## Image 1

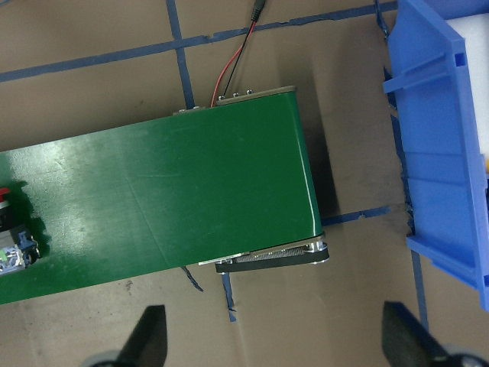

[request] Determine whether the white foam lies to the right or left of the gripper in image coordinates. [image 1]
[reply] right
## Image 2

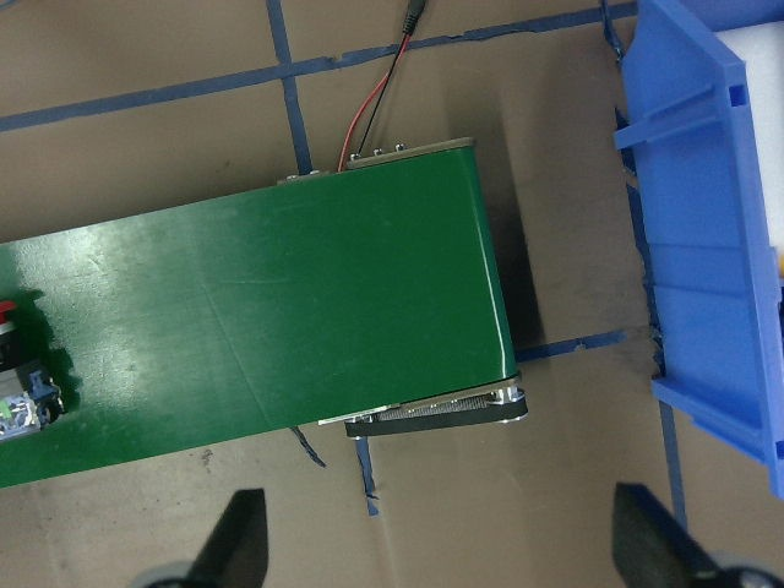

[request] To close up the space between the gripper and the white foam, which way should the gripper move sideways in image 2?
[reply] right
